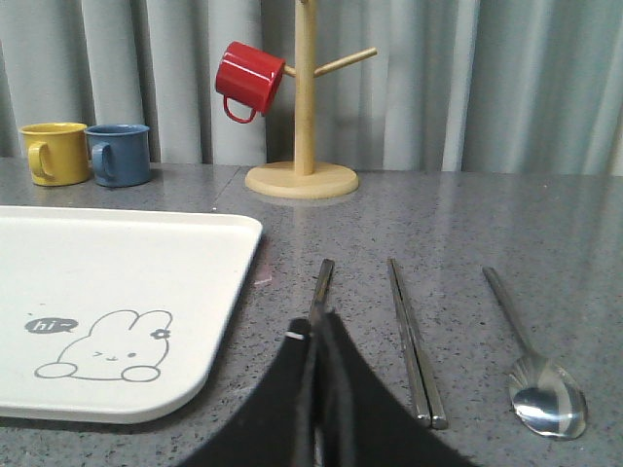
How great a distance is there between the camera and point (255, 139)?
69.2 cm

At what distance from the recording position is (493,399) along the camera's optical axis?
251 mm

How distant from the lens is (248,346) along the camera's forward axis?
29.0 centimetres

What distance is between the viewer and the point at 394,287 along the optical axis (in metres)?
0.362

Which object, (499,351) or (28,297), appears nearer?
(499,351)

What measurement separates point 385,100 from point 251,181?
0.765ft

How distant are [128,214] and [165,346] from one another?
22.1 cm

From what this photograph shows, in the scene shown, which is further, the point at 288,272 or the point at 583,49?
the point at 583,49

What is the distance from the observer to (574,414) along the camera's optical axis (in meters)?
0.240

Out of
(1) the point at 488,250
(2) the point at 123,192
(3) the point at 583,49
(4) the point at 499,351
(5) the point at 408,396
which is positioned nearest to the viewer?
(5) the point at 408,396

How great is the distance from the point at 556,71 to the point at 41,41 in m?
0.714

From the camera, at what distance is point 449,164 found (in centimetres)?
70.6

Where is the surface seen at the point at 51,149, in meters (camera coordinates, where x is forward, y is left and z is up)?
(0.583, 0.310, 0.088)

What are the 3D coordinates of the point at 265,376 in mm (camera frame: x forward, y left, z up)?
(86, 8, -28)

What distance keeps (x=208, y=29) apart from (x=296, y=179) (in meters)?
0.264

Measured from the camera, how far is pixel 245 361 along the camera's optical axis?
0.276m

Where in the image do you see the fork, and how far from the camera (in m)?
(323, 282), 0.364 m

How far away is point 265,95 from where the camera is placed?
568 millimetres
